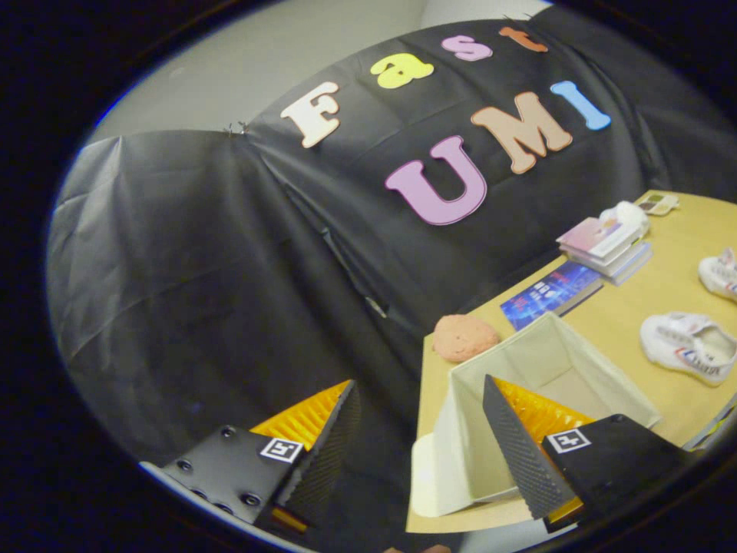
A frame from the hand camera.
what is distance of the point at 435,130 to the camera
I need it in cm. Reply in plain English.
Looking through the camera, the point at 435,130 is about 74 centimetres away.

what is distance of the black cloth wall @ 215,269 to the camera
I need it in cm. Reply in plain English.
Looking through the camera, the black cloth wall @ 215,269 is about 59 centimetres away.

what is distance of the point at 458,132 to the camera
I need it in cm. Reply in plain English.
Looking through the camera, the point at 458,132 is about 72 centimetres away.

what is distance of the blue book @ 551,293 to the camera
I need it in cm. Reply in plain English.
Looking through the camera, the blue book @ 551,293 is about 51 centimetres away.

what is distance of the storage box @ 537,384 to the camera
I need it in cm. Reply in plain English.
Looking through the camera, the storage box @ 537,384 is about 34 centimetres away.

